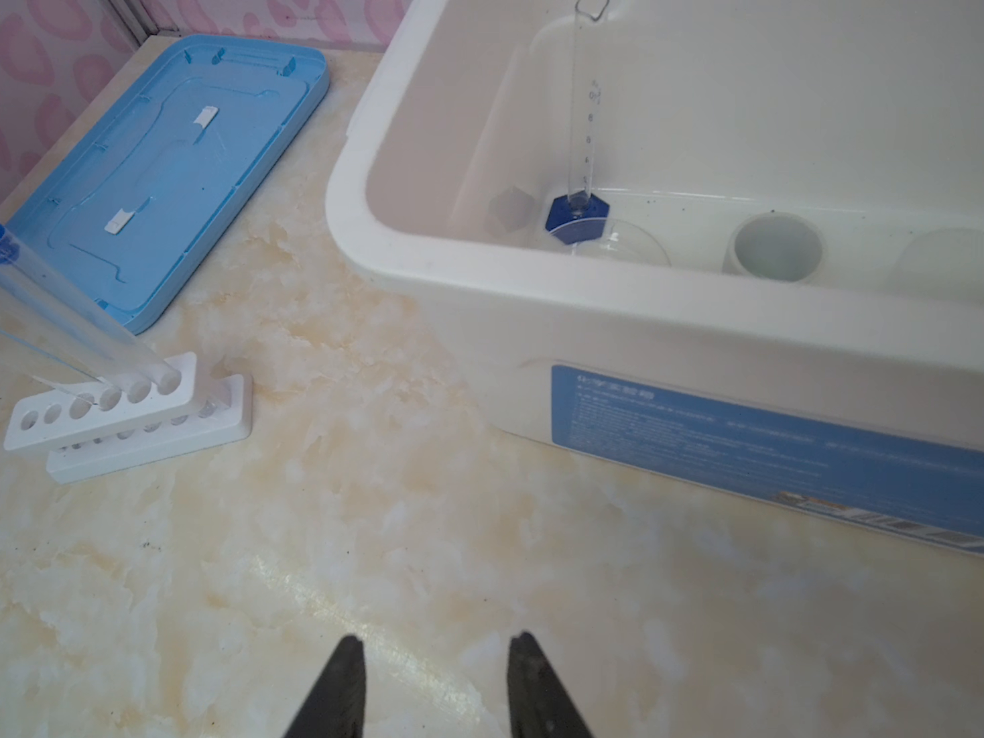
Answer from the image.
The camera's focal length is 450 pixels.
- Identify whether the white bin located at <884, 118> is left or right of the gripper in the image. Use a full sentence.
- In the photo, the white bin located at <884, 118> is found to the right of the gripper.
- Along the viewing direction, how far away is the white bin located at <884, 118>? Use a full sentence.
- By my estimate, the white bin located at <884, 118> is 23.6 cm from the camera.
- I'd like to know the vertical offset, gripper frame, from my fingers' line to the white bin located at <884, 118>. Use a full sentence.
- In the gripper frame, the vertical correction needed to align with the white bin located at <884, 118> is 10.6 cm up.
